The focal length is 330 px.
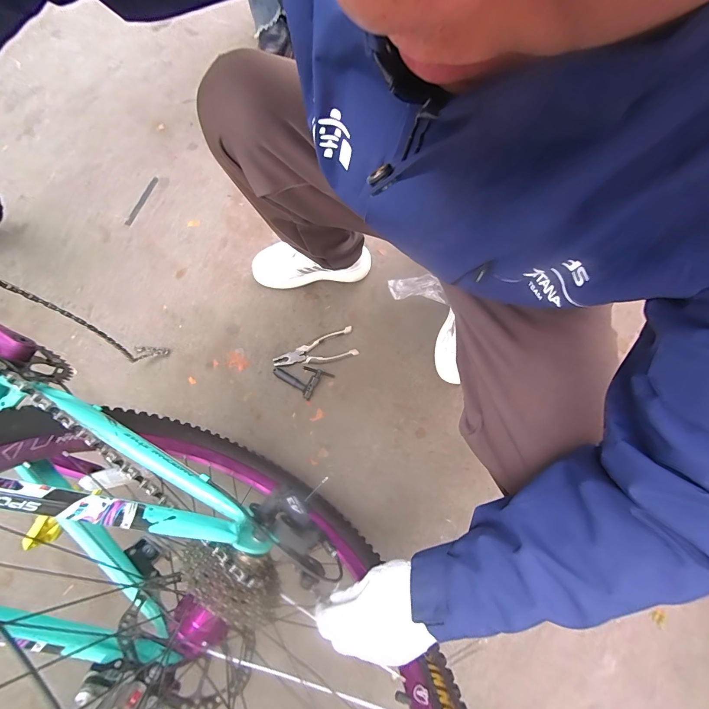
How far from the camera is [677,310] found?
0.671 feet

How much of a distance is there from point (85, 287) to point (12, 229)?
24.7 cm

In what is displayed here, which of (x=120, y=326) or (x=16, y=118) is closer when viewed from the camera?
(x=120, y=326)

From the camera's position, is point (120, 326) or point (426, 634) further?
point (120, 326)

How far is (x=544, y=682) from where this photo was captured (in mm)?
639

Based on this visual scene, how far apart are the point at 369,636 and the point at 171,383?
63.7 cm

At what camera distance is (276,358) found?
76.9cm

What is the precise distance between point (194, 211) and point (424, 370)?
2.349 feet

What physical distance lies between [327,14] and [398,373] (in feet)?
2.169

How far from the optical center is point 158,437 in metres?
0.552

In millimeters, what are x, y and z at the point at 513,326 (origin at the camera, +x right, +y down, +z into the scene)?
(203, -36, 424)

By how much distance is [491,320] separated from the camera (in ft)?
1.409

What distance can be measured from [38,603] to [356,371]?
776mm

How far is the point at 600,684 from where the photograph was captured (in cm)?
64.3

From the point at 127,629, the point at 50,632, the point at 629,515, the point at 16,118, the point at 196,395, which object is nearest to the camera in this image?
the point at 629,515

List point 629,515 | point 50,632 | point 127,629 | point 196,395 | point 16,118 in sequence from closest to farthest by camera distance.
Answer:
1. point 629,515
2. point 50,632
3. point 127,629
4. point 196,395
5. point 16,118

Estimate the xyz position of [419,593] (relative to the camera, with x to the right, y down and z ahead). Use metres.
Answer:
(0.063, 0.232, 0.322)

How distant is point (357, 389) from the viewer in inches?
30.42

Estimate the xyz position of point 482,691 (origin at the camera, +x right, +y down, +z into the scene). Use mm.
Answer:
(243, 638, 628)

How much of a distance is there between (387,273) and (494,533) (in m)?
0.645

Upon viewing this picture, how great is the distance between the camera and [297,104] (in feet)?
1.151

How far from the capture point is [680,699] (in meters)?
0.637

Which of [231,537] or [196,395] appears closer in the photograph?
[231,537]
